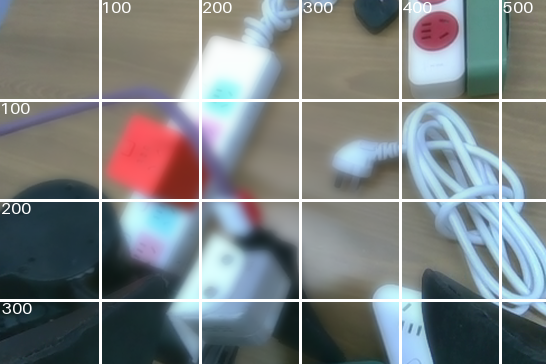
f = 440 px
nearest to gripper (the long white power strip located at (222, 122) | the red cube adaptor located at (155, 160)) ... the red cube adaptor
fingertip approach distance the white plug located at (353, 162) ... 7.7 in
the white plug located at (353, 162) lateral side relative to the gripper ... right
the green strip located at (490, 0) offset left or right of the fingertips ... 5.9 in right
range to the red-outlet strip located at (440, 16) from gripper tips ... 12.4 in
